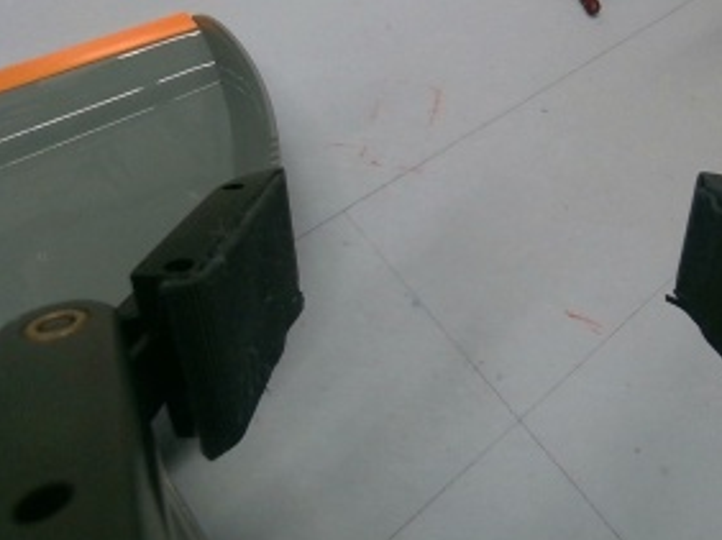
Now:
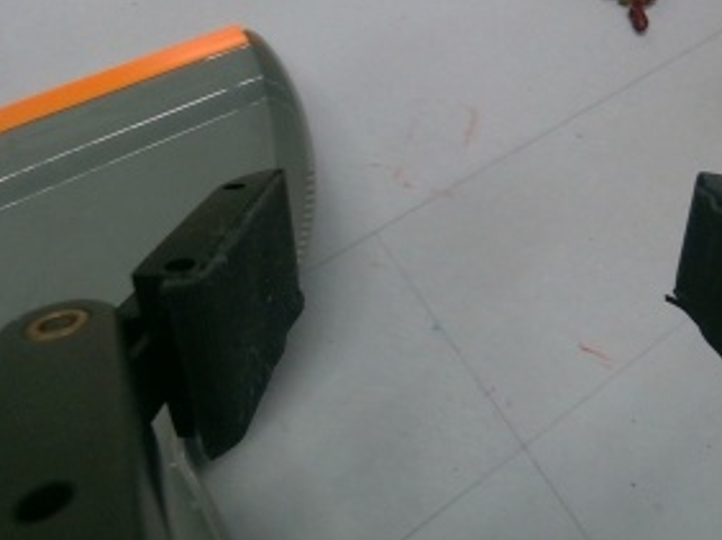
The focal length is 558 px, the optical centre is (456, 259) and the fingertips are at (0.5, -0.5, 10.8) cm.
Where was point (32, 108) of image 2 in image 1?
out of view
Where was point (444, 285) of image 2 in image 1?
[420, 260]
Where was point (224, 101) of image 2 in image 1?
[174, 85]
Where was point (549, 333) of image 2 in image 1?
[533, 303]
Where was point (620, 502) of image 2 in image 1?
[626, 470]
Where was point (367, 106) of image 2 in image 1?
[327, 88]
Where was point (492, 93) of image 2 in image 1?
[454, 73]
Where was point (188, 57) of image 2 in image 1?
[131, 44]
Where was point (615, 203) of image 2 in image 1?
[587, 172]
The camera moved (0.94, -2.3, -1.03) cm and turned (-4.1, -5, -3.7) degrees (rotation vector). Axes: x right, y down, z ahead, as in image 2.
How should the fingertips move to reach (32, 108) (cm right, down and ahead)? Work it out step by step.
Match in image 1: out of view, so can't triangulate
Depth: about 21.0 cm
Right of the camera: about -16.2 cm
Down from the camera: about -5.7 cm
From the fingertips = (right, down, depth) - fingertips = (-16.2, -5.7, 21.0) - (0.5, -0.5, 10.8) = (-16.7, -5.2, 10.2) cm
Between the fingers? no
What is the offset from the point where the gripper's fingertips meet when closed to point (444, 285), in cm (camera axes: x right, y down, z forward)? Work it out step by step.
Match in image 1: (420, 260)
Lens distortion: small
Corrected for the turn = (420, 260) rotated by (4.1, 5, 3.7) degrees = (470, 219)
Disparity in y = 219 - 285 = -66 px
Pixels from centre = 219 - 259 = -40 px
Depth = (focal length * move down - pixels from centre * move ahead) / disparity = (558 * (-2.3) - (-40) * (-1.03)) / (-66) = (-1283.4 - 41.2) / (-66) = -1324.6 / (-66) = 20.1 cm
Right of the camera = (x - centre x) * depth / focal length = (444 - 456) * 20.1 / 558 = -0.4 cm
Down from the camera = (y - centre y) * depth / focal length = (285 - 259) * 20.1 / 558 = 0.9 cm
From the fingertips = (right, down, depth) - fingertips = (-0.4, 0.9, 20.1) - (0.5, -0.5, 10.8) = (-0.9, 1.4, 9.3) cm
Between the fingers? no
